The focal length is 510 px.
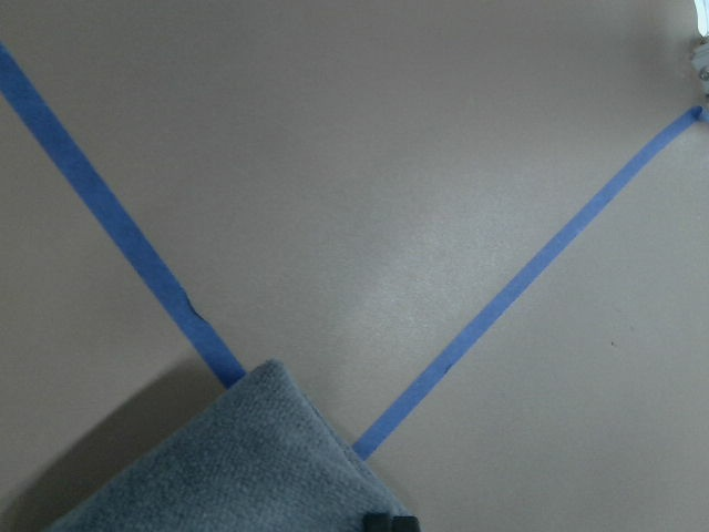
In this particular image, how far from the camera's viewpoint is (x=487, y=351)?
0.27 metres

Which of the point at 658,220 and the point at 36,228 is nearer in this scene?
the point at 36,228

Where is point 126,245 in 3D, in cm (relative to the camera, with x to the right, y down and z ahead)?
(-8.7, -0.9, 19.6)

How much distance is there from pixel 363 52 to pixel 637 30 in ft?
0.71

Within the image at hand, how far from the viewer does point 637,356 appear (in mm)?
325

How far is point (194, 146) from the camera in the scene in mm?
209

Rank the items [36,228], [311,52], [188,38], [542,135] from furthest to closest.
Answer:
[542,135]
[311,52]
[188,38]
[36,228]

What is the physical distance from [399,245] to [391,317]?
3.5cm

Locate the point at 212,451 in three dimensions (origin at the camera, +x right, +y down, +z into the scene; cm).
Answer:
(-5.1, 6.5, 18.3)

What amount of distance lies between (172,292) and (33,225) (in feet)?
0.17

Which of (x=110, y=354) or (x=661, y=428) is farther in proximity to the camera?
(x=661, y=428)

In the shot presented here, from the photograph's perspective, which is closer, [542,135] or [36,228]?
[36,228]

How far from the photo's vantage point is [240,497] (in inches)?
7.05

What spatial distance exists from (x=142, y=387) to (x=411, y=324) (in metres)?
0.12

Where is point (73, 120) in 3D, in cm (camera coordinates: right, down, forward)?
(-10.4, -5.5, 19.0)

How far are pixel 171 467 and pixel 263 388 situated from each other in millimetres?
41

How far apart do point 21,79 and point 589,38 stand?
0.31 metres

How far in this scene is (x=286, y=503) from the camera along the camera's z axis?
0.599 feet

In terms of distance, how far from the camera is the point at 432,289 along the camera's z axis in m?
0.26

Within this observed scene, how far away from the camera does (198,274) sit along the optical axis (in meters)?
0.21

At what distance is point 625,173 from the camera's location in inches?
12.96

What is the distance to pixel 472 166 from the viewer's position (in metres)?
0.27

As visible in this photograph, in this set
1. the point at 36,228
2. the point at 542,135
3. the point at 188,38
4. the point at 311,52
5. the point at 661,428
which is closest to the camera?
the point at 36,228
